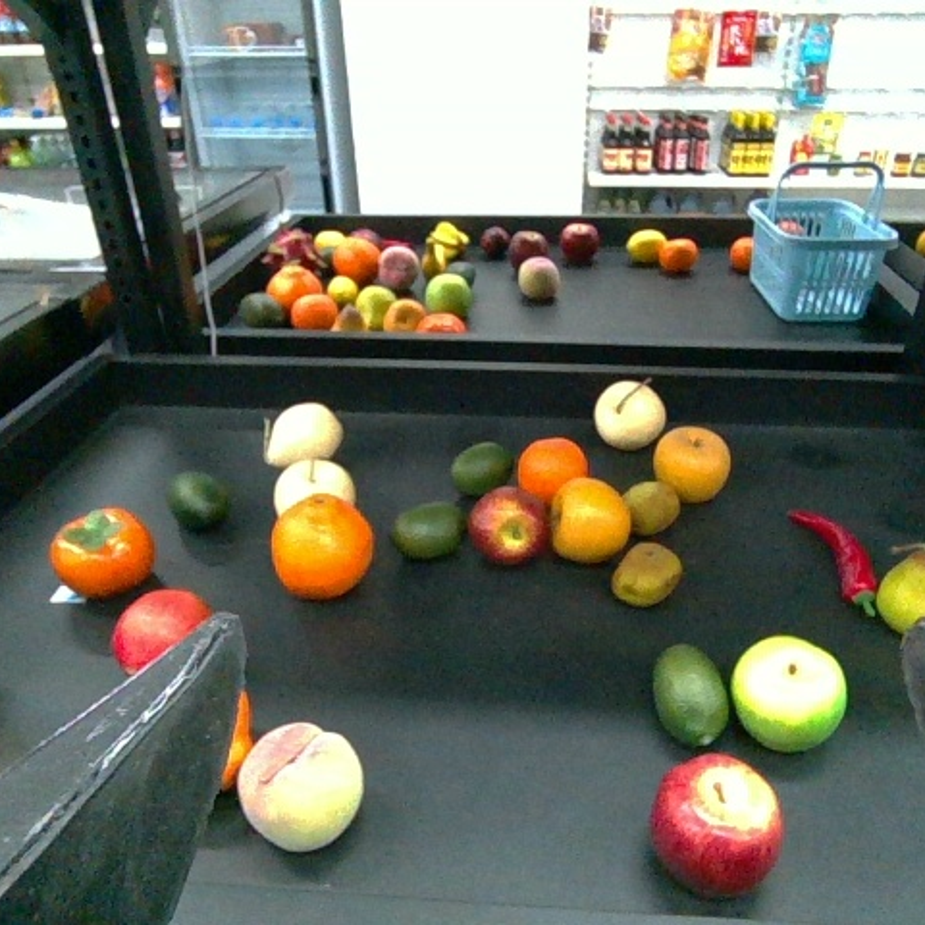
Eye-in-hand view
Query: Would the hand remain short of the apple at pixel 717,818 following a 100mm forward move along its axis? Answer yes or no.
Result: Yes
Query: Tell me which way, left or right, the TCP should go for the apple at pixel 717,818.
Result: Right!
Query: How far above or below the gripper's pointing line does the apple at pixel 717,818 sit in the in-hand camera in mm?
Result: Jog 350mm down.
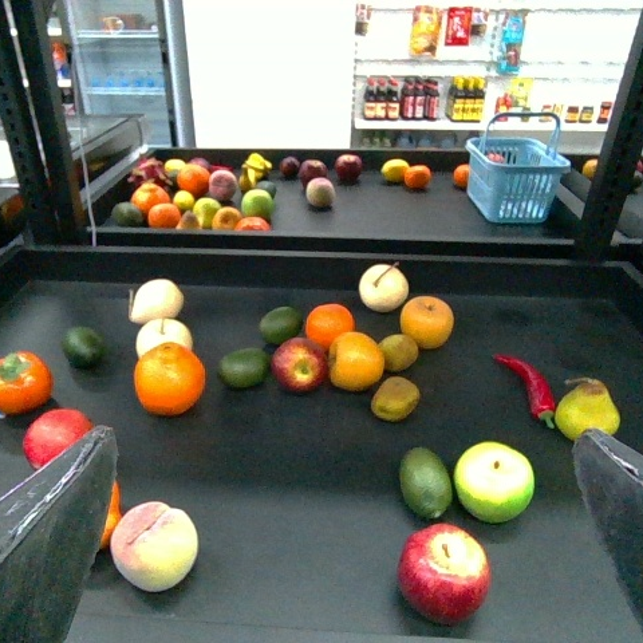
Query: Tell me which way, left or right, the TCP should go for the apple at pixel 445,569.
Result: Right!
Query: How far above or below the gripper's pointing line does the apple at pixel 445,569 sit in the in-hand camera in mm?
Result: Jog 350mm down.
